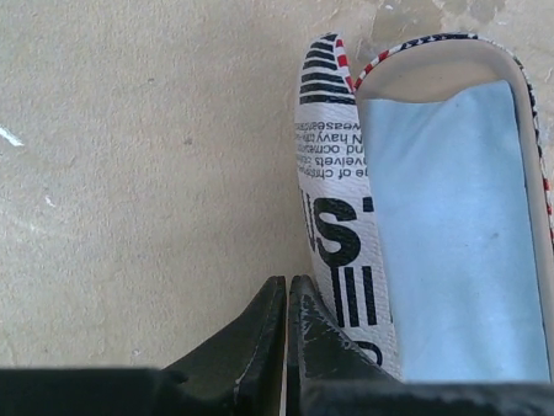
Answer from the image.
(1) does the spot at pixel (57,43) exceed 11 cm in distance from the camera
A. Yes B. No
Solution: A
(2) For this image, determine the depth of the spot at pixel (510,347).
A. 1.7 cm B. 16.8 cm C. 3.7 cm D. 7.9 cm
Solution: B
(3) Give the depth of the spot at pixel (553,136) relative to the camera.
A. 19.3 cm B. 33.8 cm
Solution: A
